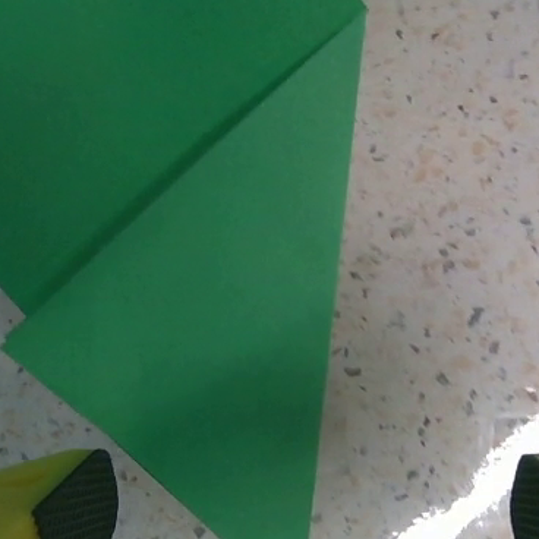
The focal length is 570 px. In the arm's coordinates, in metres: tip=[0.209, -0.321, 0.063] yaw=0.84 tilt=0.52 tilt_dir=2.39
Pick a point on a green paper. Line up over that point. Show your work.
Green paper: at (78, 147)
Going straight down, the gripper lands at: (311, 416)
Offset right in the picture: about -0.060 m
Offset up in the picture: about 0.068 m
Picture right, in the arm's axes = (cos(yaw), sin(yaw)) = (cos(0.84), sin(0.84)) = (0.667, 0.745)
Picture up, in the arm's axes = (-sin(yaw), cos(yaw)) = (-0.745, 0.667)
Move = offset right * picture right + offset up * picture up = -0.060 * (0.667, 0.745) + 0.068 * (-0.745, 0.667) = (-0.091, 0.001) m
Target = tip + move = (0.209, -0.321) + (-0.091, 0.001) = (0.118, -0.320) m
Distance to move = sqrt((-0.091)^2 + 0.001^2) = 0.091 m
Lined up already (within 0.02 m)? 0.091 >= 0.02, so no
